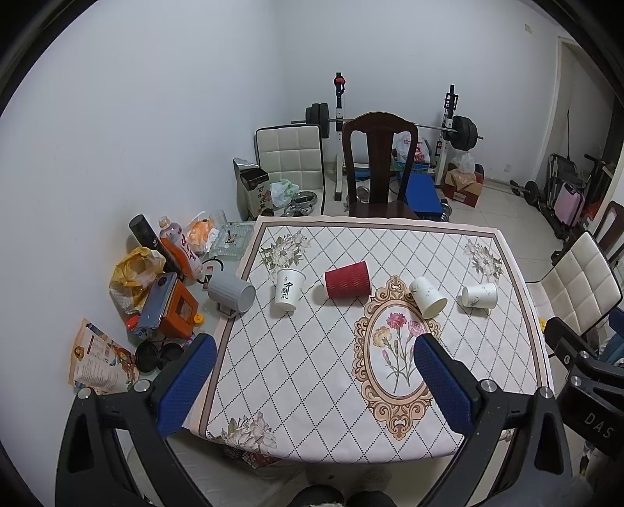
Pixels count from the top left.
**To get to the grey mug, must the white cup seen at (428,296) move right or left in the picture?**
left

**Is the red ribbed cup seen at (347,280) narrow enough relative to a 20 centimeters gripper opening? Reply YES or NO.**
YES.

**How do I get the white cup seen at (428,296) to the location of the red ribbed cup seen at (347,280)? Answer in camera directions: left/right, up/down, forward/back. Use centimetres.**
left 18.7, up 3.8, forward 4.4

